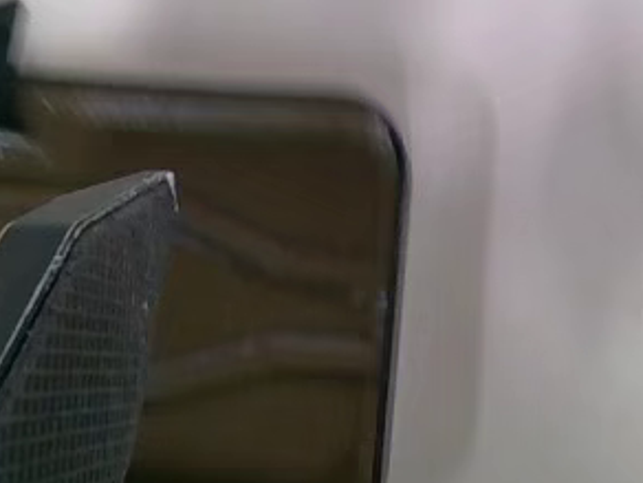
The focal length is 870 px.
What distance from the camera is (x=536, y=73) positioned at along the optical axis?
0.15 m

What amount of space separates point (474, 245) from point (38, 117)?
0.275 ft

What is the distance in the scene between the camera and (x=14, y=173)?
16.2 cm

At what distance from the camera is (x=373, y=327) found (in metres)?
0.15

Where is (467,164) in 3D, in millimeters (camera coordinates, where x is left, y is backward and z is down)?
(-26, -151, -14)

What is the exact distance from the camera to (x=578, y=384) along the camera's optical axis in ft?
0.48

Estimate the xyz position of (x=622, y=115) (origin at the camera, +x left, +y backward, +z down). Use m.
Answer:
(-0.052, -0.147, -0.022)

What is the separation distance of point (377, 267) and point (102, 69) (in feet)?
0.22

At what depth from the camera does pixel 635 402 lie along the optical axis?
0.475 ft

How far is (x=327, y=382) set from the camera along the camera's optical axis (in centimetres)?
14.8

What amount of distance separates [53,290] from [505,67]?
10.3cm

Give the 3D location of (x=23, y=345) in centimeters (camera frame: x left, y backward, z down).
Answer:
(2.2, -6.6, 0.7)

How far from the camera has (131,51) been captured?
165 millimetres

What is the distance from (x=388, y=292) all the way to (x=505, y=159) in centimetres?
3.1

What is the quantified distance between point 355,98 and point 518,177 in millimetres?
32

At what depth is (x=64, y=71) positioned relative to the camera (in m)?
0.17

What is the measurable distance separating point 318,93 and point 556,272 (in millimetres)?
52

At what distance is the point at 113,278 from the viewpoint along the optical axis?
0.272 ft
